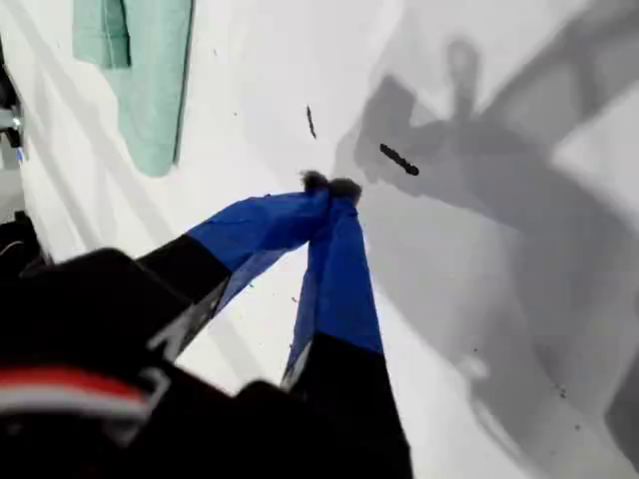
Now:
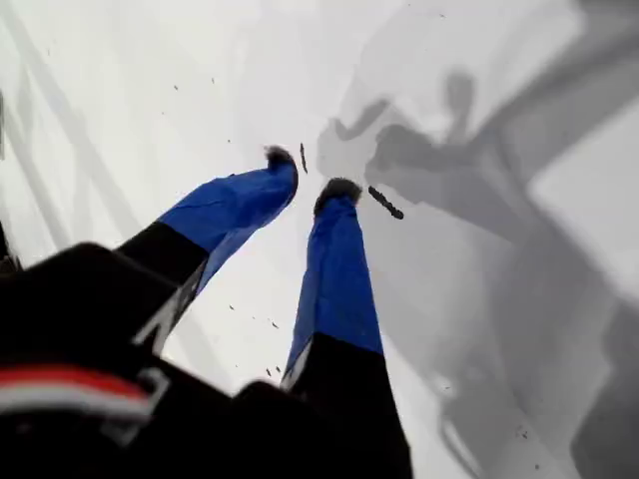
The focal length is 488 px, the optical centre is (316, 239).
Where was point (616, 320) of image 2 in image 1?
out of view
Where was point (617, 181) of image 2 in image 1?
out of view
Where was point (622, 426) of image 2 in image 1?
out of view
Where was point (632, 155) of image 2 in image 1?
out of view
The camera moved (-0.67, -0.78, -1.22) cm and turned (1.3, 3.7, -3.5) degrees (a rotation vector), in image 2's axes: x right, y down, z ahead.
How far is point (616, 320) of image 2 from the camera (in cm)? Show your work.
Match in image 1: out of view, so can't triangulate
Depth ~ 13.2 cm
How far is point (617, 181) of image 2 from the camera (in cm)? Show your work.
Match in image 1: out of view, so can't triangulate
Depth ~ 12.3 cm
